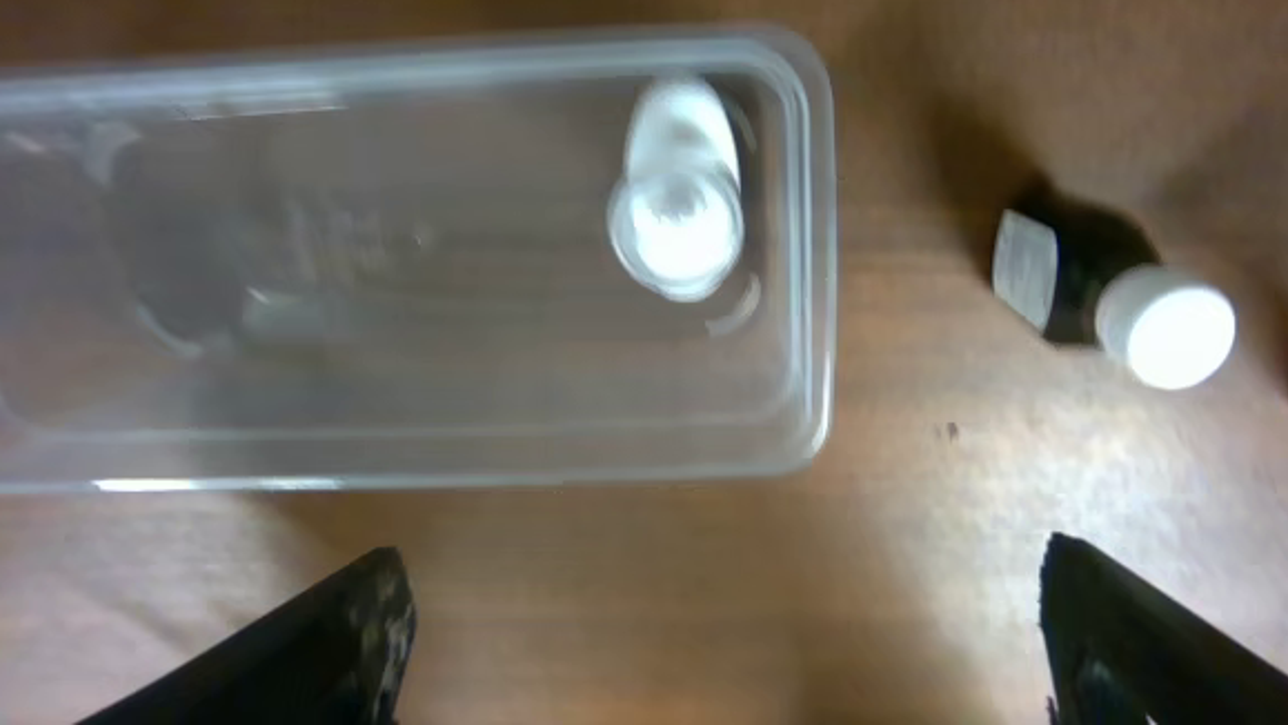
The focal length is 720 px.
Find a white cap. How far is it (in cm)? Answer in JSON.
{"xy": [1162, 314], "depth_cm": 19.7}
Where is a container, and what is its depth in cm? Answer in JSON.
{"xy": [321, 303], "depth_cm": 32.6}
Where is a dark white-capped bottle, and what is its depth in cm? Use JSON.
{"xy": [1084, 279], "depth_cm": 22.7}
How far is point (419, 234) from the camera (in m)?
0.31
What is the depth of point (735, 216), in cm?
19.3
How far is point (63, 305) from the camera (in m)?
0.33
